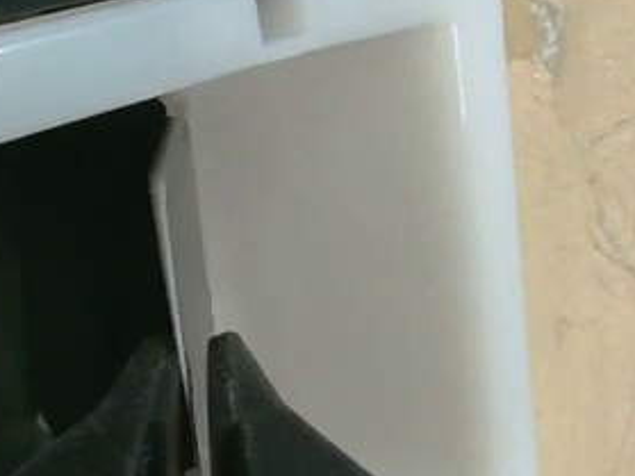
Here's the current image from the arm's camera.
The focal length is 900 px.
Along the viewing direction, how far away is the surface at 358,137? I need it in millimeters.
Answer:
134 mm from the camera.
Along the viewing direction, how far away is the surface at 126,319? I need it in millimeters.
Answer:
177 mm from the camera.
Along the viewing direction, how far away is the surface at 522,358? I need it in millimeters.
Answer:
137 mm from the camera.
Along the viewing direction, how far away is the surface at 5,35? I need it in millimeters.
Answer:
83 mm from the camera.
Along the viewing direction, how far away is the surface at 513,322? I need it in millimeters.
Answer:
134 mm from the camera.
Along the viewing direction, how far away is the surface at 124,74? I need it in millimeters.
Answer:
91 mm from the camera.
